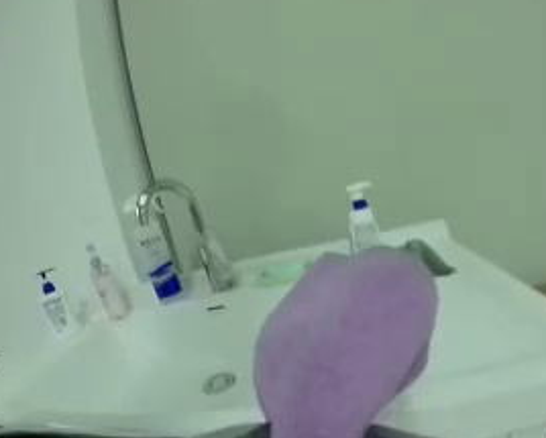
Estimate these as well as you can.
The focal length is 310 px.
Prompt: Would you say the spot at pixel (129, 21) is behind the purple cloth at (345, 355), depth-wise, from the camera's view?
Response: yes

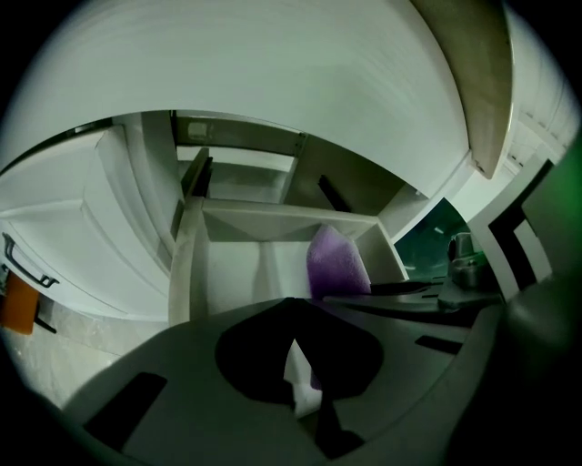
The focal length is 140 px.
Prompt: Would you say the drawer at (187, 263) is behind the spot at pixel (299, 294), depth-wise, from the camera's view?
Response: no

